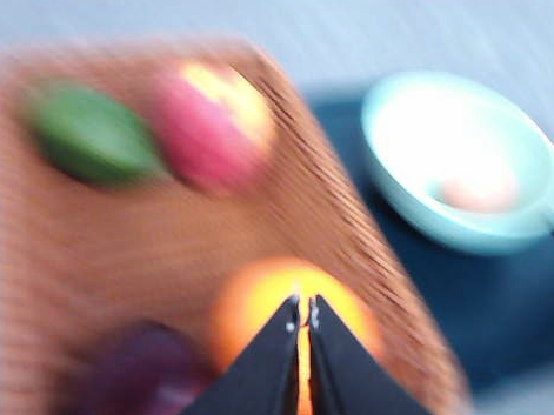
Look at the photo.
(1) how wide the green fruit at (91, 136) is?
Solution: 5.4cm
(2) Which is farther from the spot the photo was taken from, the basket at (80, 260) or the bowl at (431, 125)?
Solution: the bowl
(3) What depth does the camera see the green fruit at (91, 136) at?
Solution: 32.1cm
